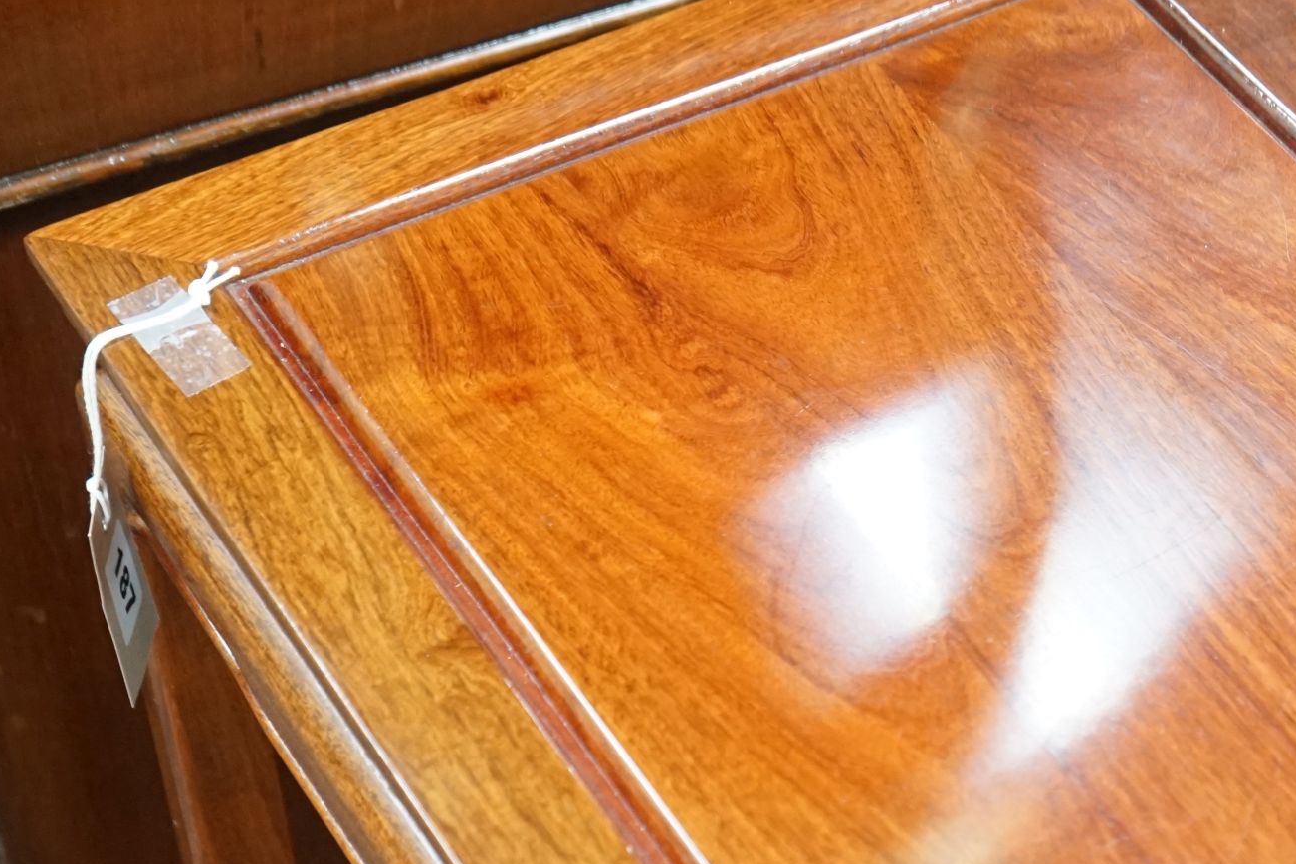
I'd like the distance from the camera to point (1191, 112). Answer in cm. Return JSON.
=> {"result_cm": 111.8}
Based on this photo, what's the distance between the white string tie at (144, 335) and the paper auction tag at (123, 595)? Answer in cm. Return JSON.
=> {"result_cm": 6.9}
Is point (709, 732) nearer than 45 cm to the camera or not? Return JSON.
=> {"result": false}
